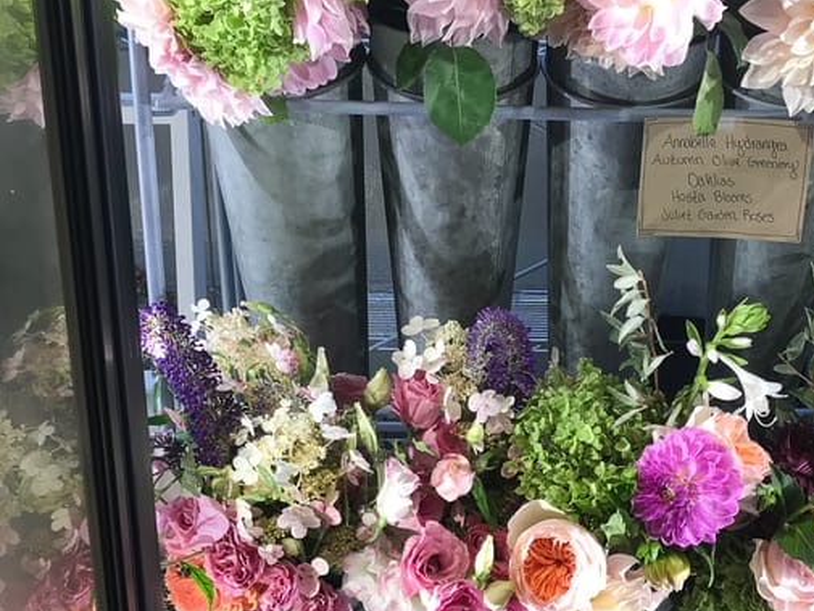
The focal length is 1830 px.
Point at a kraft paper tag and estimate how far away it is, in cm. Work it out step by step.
Pixel: (726, 179)
Endpoints: (639, 182), (806, 176)
Apparent size = sqrt((806 - 639)^2 + (182 - 176)^2) = 167 px
True size: about 10.5 cm
Depth = focal length * true size / apparent size = 1830 * 10.5 / 167 = 115.1 cm
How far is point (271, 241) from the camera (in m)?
1.183
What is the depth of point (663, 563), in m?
1.136
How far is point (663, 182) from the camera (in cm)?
114.7
